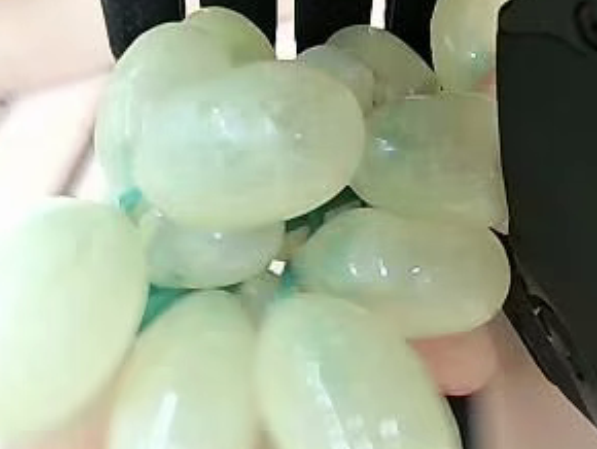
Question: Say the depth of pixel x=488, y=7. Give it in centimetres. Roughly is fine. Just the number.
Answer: 10

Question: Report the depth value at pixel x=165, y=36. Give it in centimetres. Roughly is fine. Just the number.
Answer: 9

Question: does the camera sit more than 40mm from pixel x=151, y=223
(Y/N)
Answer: Y

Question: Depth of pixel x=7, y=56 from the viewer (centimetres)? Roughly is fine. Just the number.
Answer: 28

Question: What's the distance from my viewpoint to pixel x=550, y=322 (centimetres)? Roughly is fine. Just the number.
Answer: 8

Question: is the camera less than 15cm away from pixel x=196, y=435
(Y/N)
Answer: Y

